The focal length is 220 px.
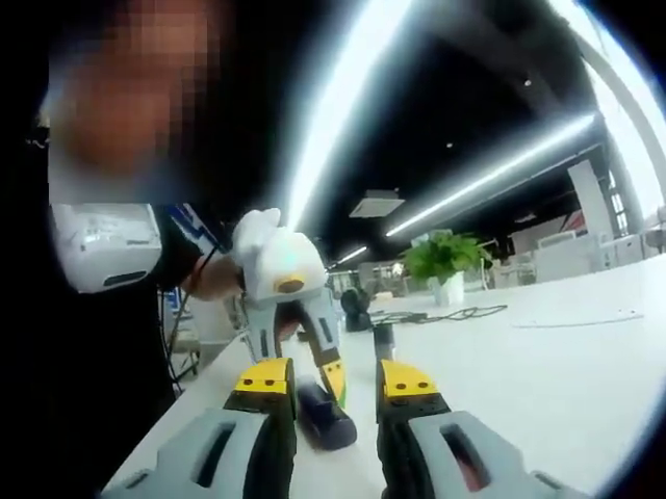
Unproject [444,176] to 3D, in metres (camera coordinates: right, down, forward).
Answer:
(1.852, -1.496, 3.573)

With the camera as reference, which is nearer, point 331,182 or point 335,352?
point 335,352

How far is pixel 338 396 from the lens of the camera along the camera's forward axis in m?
0.180

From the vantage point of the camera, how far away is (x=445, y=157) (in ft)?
10.032

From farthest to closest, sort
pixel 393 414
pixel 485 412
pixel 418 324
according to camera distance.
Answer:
pixel 418 324
pixel 485 412
pixel 393 414

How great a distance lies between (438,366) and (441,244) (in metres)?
0.653

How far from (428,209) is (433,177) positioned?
104.4cm

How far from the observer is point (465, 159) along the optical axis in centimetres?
302.2

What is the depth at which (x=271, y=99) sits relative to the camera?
1863 mm

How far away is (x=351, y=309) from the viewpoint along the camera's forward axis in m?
0.682

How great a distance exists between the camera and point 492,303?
2.042ft

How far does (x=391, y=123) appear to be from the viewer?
241.1 cm

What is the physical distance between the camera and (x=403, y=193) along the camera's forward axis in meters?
4.262

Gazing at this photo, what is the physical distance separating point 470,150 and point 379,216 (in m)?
2.713

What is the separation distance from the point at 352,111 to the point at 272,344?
272.4 cm

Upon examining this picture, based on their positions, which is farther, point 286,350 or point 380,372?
point 286,350

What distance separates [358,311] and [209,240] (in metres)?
4.775

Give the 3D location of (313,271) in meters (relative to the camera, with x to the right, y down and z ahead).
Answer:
(-0.027, 0.013, 0.197)

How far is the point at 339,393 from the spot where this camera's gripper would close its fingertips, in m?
0.094

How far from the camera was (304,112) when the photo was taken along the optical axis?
2140mm

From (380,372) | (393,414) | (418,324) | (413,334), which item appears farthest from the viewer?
(418,324)

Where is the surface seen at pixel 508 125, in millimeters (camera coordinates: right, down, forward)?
(2334, -1882, 2052)

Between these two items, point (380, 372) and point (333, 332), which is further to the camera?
point (333, 332)

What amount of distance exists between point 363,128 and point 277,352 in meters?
2.931

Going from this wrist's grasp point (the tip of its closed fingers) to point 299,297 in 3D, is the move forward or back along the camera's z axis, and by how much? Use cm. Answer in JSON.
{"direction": "forward", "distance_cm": 9.9}

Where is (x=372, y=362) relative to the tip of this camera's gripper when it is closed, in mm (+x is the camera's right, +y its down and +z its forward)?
(37, 128, 225)

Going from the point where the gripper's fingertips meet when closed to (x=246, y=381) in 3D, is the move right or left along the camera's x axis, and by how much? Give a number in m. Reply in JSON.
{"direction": "left", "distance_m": 0.053}
